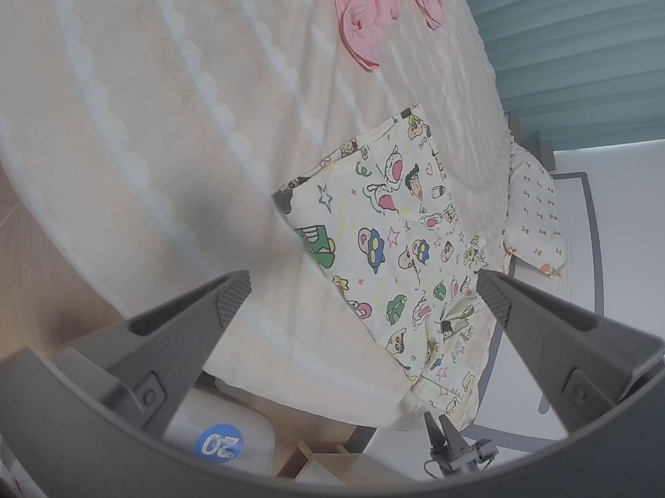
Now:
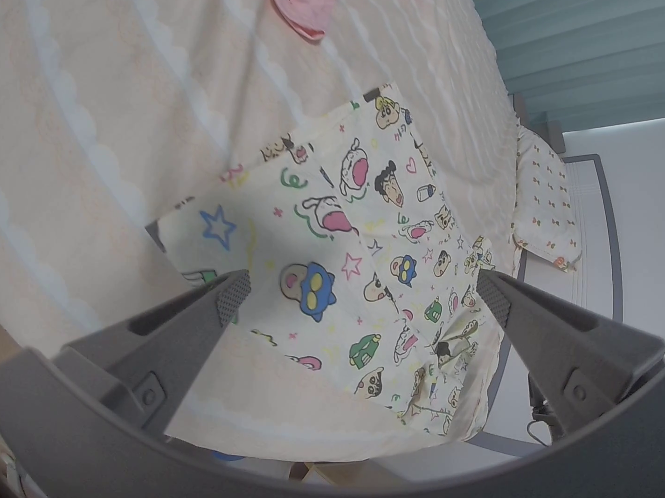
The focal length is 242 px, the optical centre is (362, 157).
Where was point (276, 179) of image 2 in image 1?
[353, 169]
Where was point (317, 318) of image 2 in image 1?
[375, 271]
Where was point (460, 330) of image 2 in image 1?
[460, 312]
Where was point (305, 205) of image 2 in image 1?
[368, 189]
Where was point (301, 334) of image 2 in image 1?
[365, 281]
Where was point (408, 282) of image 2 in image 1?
[423, 262]
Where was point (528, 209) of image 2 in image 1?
[517, 219]
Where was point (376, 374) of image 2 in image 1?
[400, 335]
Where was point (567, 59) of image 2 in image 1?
[560, 83]
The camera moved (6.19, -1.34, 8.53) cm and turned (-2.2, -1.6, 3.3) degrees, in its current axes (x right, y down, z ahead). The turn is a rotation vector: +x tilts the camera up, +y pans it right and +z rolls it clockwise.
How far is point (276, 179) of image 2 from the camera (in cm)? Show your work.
Same point in image 1: (353, 169)
Lens distortion: small
With the camera's turn undone = (353, 169) rotated by (2.2, 1.6, -3.3) degrees = (360, 160)
Disparity in x = 360 - 276 = 84 px
Pixels from centre = 360 - 362 = -2 px
Depth = (focal length * move right - pixels from centre * move ahead) / disparity = (242 * 6.19 - (-2) * 8.53) / 84 = (1497.98 - (-17.06)) / 84 = 1515.04 / 84 = 18.0 cm
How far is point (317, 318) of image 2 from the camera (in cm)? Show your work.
Same point in image 1: (375, 271)
Lens distortion: too large to triangulate
Estimated depth ~ 16.5 cm
